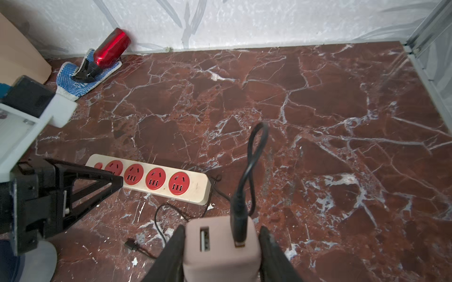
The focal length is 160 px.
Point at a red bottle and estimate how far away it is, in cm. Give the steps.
Pixel: (107, 54)
Edges: (80, 82), (126, 34)
Apparent size = √((126 - 80)² + (82 - 34)²) = 66 px
Actual size ≈ 18.2 cm
Depth = focal length × actual size / apparent size = 160 × 18.2 / 66 = 44.1 cm
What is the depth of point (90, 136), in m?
0.379
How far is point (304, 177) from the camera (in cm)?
27.7
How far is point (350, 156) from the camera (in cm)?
28.2
